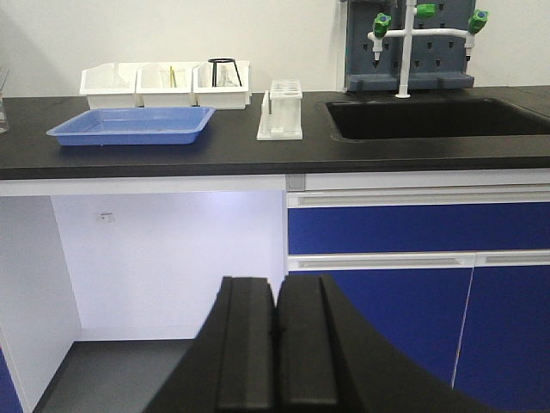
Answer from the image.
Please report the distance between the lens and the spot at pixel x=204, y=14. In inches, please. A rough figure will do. About 54 inches
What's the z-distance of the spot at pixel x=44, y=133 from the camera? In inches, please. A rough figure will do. About 40 inches
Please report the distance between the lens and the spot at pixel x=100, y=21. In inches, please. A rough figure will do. About 55 inches
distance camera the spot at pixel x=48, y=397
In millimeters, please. About 1216 millimeters
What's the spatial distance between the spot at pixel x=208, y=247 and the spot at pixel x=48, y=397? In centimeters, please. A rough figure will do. About 61 centimeters
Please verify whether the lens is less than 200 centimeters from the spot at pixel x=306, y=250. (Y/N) Y
